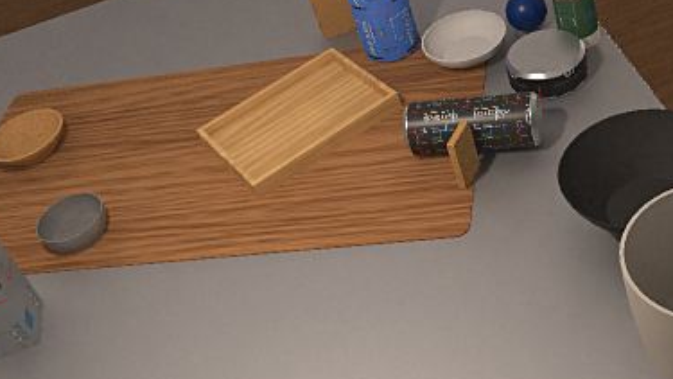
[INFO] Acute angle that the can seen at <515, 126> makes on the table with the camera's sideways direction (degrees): 12°
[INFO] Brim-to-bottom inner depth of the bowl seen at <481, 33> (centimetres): 2.1cm
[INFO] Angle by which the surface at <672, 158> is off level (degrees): 50°
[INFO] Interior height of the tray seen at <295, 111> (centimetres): 1.4cm
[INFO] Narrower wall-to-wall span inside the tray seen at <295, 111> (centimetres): 12.6cm
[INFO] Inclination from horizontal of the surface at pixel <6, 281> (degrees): 90°
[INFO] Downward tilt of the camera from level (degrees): 40°
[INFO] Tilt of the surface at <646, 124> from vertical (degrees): 29°
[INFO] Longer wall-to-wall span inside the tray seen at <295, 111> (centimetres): 17.4cm
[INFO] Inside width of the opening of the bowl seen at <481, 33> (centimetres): 9.2cm
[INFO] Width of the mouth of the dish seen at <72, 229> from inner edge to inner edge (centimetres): 6.9cm
